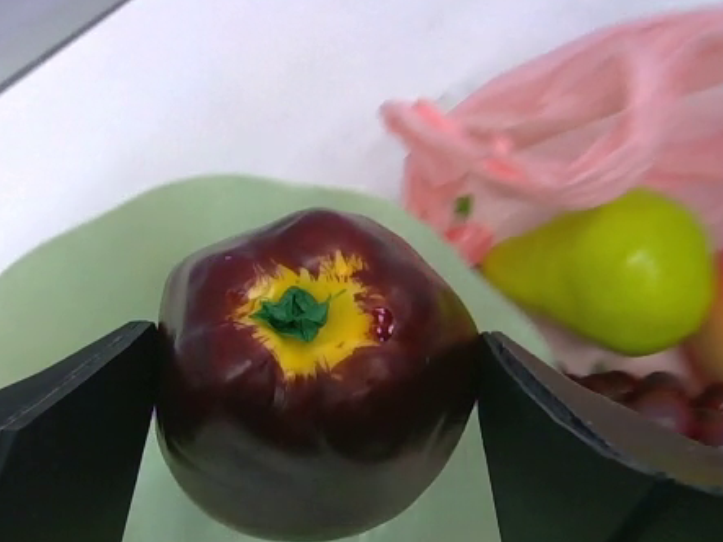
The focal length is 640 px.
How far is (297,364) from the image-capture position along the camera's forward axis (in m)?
0.113

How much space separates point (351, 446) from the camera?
114 millimetres

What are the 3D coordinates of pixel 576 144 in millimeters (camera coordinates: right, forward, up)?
(76, 230, 45)

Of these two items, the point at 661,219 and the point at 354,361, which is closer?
the point at 354,361

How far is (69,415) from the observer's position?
0.325 feet

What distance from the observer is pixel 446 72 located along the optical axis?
0.355 metres

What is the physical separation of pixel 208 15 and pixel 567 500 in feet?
1.087

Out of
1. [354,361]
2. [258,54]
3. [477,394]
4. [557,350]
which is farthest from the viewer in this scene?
[258,54]

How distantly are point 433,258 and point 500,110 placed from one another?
61 mm

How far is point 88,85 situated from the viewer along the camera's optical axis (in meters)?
0.322

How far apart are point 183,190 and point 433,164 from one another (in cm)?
12.3

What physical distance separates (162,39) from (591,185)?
0.248 metres

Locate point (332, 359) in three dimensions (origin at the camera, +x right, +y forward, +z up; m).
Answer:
(-0.005, 0.114, -0.016)

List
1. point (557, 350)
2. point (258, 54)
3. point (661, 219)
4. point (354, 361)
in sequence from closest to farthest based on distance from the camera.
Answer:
1. point (354, 361)
2. point (661, 219)
3. point (557, 350)
4. point (258, 54)

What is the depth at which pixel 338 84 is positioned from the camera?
343 mm

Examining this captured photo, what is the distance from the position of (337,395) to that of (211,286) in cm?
3.2

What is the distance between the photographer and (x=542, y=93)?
232 millimetres

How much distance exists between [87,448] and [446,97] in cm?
28.8

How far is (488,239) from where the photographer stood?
289mm

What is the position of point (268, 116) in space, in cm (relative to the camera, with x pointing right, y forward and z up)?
(-4.8, 32.9, 7.9)

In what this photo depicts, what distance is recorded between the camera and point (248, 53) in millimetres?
343

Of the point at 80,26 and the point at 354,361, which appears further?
the point at 80,26
